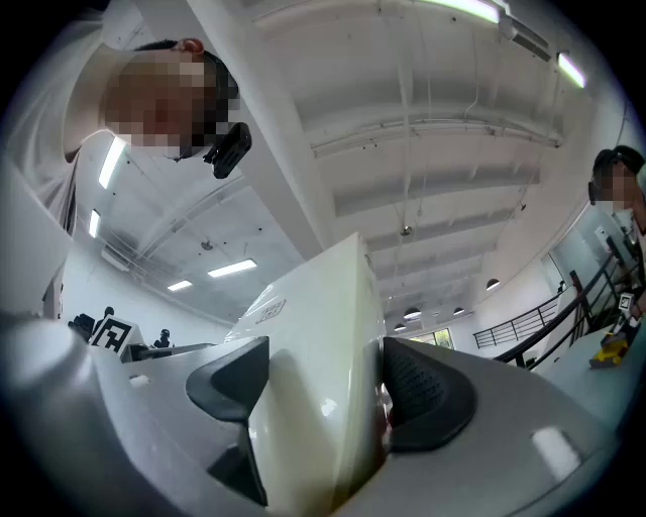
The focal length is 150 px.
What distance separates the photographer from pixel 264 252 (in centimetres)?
366.9

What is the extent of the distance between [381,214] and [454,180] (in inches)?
64.93

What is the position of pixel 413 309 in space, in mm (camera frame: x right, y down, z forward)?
(2443, 1260, 3772)

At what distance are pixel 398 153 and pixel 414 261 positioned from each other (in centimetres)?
346.2

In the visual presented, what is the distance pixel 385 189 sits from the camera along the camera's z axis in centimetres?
241.5

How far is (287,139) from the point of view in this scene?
935 millimetres

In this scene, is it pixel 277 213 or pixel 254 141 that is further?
pixel 277 213

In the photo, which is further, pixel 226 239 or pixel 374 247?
pixel 374 247

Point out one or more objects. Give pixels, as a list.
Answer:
- ceiling (435, 110)

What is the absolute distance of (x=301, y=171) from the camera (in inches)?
45.52

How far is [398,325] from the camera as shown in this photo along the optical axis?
582.3 centimetres

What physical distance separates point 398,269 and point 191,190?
5435 millimetres

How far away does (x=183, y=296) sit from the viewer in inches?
171.38

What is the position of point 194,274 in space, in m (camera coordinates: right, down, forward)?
(-4.227, 0.349, 4.142)

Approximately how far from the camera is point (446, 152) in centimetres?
179.1

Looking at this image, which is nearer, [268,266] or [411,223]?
[411,223]

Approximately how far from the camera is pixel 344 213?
8.727 feet

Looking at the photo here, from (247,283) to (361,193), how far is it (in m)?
4.408
